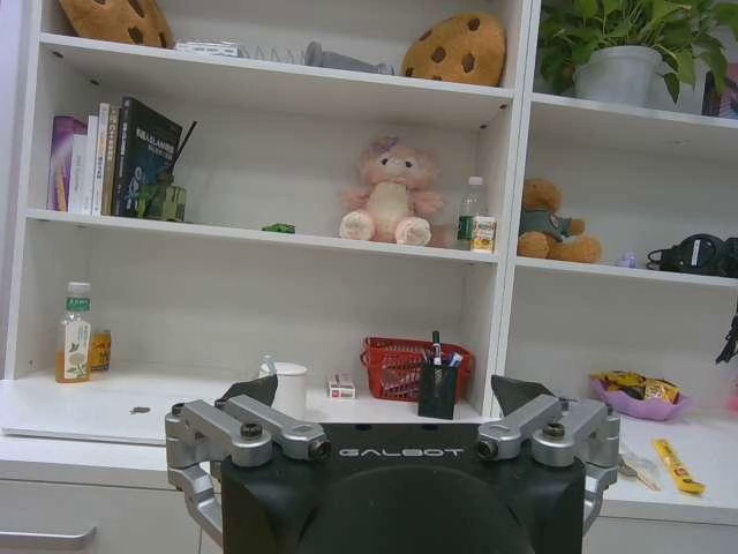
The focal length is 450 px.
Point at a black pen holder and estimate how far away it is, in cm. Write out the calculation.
Position in the image: (436, 401)
Opposite edges: (420, 390), (456, 393)
Apparent span = √((456 - 420)² + (393 - 390)²) = 36 px
Actual span ≈ 7.1 cm
Distance from the camera = focal length × actual span / apparent span = 450 × 7.1 / 36 = 88.8 cm
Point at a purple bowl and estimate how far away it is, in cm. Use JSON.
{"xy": [654, 409], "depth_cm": 102.3}
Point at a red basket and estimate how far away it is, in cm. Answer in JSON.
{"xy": [393, 360], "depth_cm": 99.4}
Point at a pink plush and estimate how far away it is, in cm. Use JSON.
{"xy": [393, 201], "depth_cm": 103.3}
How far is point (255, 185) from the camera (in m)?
1.144
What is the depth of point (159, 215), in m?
1.014
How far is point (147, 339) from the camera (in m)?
1.140
